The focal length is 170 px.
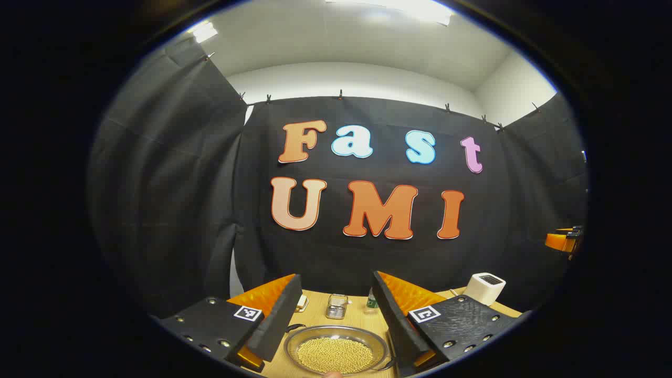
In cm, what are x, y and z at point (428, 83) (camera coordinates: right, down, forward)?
(72.9, -97.6, 90.2)

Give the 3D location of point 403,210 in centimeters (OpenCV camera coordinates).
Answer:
(33.6, 10.3, 78.3)

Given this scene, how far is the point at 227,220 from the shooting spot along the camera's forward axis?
777 mm

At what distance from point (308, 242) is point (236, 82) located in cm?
182.0

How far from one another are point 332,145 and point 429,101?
2.694ft

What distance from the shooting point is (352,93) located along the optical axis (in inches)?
38.80

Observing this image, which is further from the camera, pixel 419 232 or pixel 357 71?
pixel 357 71

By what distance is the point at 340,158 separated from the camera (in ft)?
2.92

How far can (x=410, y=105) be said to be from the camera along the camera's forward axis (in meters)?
0.85

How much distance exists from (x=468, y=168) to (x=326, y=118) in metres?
0.87

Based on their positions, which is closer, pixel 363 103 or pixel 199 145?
pixel 199 145

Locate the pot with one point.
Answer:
(336, 351)

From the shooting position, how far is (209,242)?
650mm

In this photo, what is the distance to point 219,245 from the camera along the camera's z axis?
70.0 centimetres

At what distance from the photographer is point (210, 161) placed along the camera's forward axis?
2.237 ft

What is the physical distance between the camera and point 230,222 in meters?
0.80

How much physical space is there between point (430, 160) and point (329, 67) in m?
1.19
